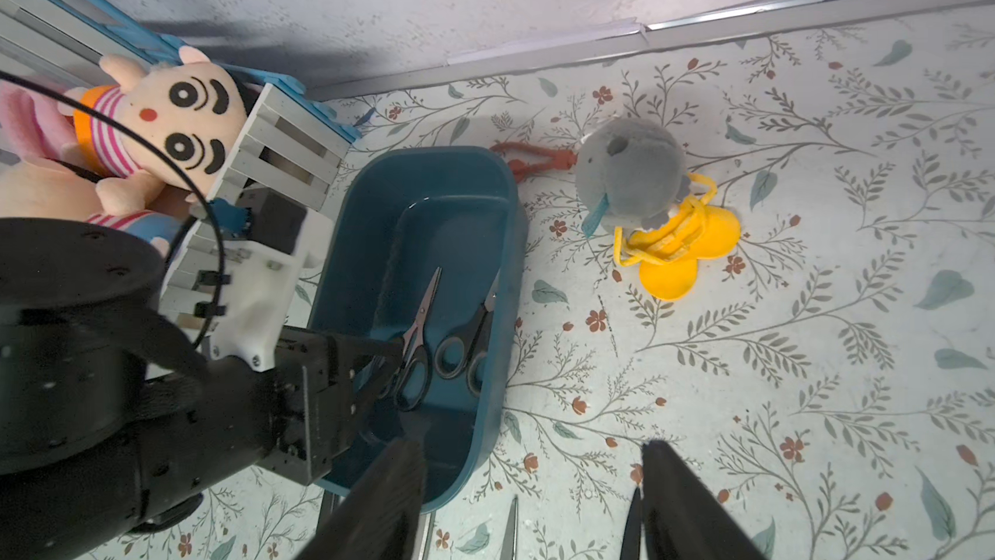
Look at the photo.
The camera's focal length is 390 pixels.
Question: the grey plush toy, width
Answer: roughly 7.5 cm

